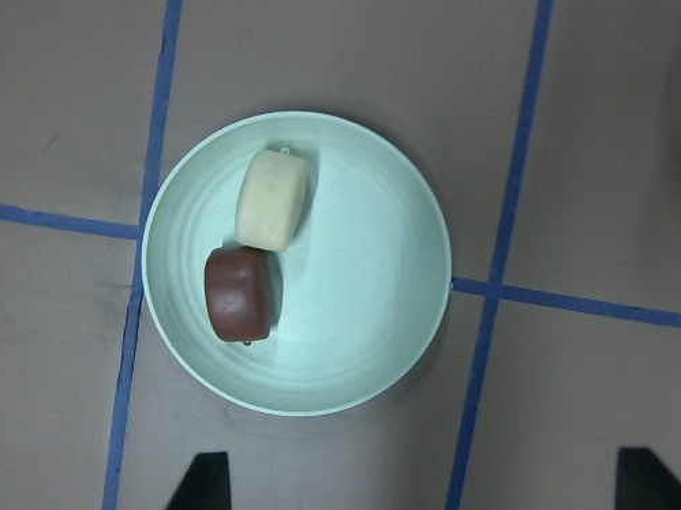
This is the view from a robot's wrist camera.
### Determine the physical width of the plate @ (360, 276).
Around 19.4 centimetres.

